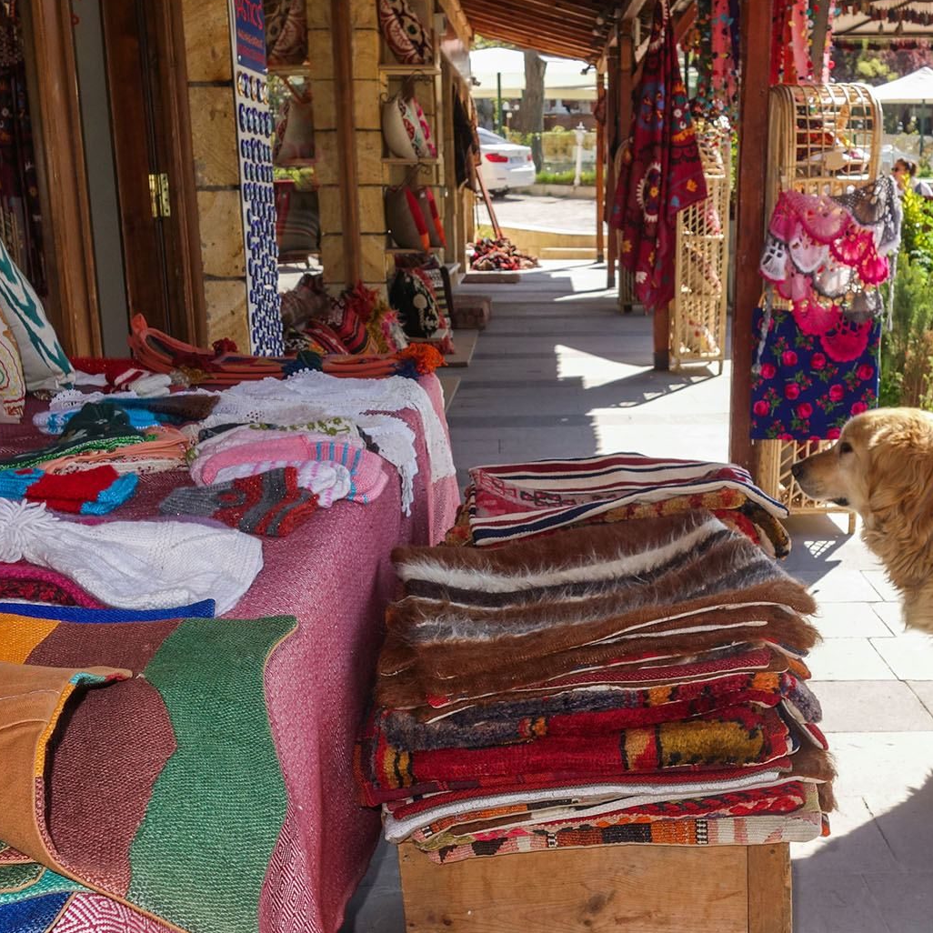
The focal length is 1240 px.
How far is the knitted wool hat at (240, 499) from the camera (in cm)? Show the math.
Edge pixels: (164, 515), (303, 487)
Physical size ~ 26.0 cm
Apparent size = sqrt((303 - 164)**2 + (515 - 487)**2) = 142 px
Depth = focal length * physical size / apparent size = 1240 * 26.0 / 142 = 227.0 cm
